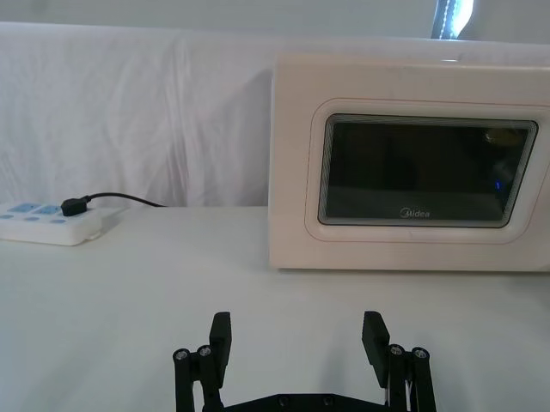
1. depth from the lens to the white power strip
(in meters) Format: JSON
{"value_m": 0.465}
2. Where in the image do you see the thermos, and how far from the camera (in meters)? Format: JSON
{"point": null, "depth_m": null}
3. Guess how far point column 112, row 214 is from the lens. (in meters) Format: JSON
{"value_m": 0.576}
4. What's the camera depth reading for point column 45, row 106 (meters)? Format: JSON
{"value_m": 0.591}
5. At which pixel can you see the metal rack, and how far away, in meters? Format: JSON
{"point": null, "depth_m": null}
